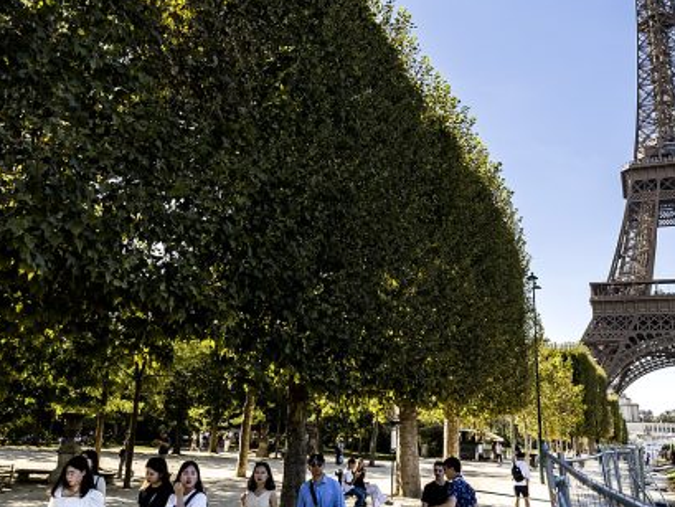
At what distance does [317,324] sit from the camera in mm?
12283

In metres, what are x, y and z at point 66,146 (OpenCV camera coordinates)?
(-3.10, -1.24, 7.68)

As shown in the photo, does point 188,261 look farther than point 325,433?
No

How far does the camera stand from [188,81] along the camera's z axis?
1074 cm

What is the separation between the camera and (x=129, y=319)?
10.5 meters

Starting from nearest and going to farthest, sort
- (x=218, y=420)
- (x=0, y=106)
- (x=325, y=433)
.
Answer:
(x=0, y=106), (x=218, y=420), (x=325, y=433)

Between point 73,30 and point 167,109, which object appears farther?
point 167,109

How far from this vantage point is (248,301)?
1139 centimetres

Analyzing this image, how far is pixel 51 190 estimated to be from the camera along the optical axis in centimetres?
758

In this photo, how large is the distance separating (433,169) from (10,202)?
45.6 feet

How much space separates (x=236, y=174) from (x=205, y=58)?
6.70 feet

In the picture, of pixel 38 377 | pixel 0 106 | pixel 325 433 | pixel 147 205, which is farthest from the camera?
pixel 325 433

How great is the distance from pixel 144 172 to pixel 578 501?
22.9 feet

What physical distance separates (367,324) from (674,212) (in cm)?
6487

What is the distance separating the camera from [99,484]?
7863mm

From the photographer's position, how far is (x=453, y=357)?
753 inches

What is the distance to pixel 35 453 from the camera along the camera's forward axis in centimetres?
4372

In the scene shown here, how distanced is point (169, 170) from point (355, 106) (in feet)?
19.4

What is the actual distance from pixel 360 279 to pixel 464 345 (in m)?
7.91

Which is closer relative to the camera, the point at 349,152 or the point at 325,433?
the point at 349,152

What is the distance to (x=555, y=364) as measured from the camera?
48.0m

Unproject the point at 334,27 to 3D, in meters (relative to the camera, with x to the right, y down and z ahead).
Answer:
(-0.06, -4.70, 13.66)

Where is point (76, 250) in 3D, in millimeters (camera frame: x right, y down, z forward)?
(-3198, -48, 8256)
